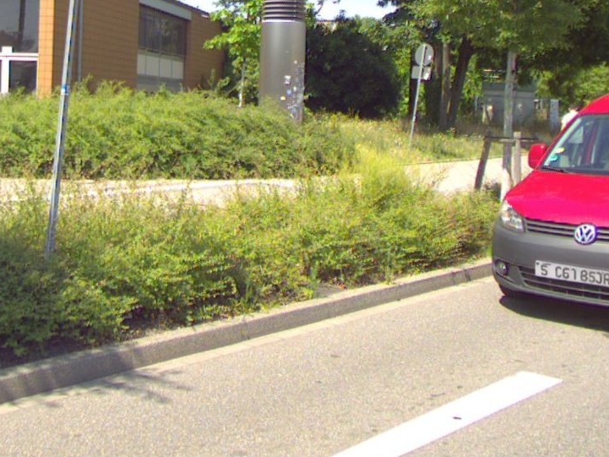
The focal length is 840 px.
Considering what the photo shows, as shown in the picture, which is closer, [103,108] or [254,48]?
[103,108]

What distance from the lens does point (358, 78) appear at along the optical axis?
43.2 m

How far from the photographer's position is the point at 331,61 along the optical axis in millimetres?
42139

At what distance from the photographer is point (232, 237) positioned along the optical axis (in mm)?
6587

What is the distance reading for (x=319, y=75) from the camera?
1704 inches

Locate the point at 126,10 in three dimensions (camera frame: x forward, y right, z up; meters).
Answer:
(25.91, -5.55, 6.63)

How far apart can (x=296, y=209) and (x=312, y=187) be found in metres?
0.54

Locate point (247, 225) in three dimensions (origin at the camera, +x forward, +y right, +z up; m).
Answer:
(7.72, -0.51, 0.02)

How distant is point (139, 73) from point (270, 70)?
463 inches

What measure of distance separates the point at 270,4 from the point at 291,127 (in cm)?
258

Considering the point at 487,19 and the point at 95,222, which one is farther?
the point at 487,19

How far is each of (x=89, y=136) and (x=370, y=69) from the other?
30722 mm

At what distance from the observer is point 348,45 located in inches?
1619

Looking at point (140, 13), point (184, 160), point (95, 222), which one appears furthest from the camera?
point (140, 13)

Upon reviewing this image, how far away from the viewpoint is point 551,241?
6858mm

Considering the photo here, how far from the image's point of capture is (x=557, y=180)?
7401 millimetres

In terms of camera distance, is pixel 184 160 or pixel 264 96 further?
pixel 264 96

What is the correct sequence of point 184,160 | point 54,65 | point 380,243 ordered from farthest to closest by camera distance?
point 54,65 > point 184,160 > point 380,243

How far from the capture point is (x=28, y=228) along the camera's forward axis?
5615mm

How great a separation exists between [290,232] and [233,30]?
52.5 ft

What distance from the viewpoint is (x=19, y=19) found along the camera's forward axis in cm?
2464

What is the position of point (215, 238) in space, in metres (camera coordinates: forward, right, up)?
(6.45, -0.67, -0.08)

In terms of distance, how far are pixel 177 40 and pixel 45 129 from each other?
19110mm
